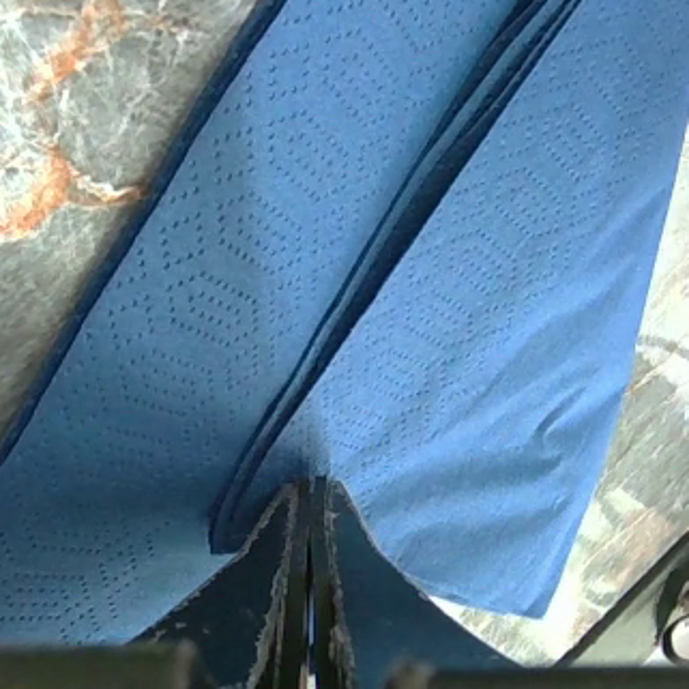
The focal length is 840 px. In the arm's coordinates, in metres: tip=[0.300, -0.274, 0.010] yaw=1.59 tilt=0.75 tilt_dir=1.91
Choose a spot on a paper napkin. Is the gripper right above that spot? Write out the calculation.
Paper napkin: pixel (265, 265)
Spot straight below the gripper: (294, 489)
Offset right in the picture ≈ -0.007 m
Offset up in the picture ≈ 0.051 m
Picture right, in the arm's axes = (cos(yaw), sin(yaw)) = (cos(1.59), sin(1.59)) = (-0.019, 1.000)
Picture up, in the arm's axes = (-sin(yaw), cos(yaw)) = (-1.000, -0.019)
Move = offset right * picture right + offset up * picture up = -0.007 * (-0.019, 1.000) + 0.051 * (-1.000, -0.019) = (-0.051, -0.008) m
Target = tip + move = (0.300, -0.274) + (-0.051, -0.008) = (0.249, -0.282) m
Distance to move = sqrt((-0.051)^2 + (-0.008)^2) = 0.052 m
Lined up (within 0.02 m)? 0.052 >= 0.02, so no
